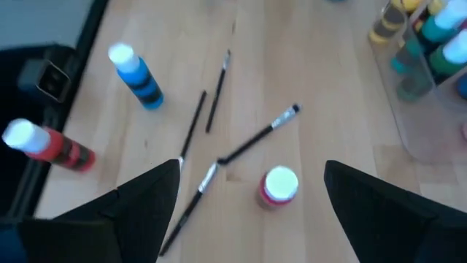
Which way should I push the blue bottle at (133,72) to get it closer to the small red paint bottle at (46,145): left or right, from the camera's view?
Left
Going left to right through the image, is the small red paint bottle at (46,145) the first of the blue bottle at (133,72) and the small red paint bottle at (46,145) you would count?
Yes
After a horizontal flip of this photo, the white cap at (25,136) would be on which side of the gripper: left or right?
Right
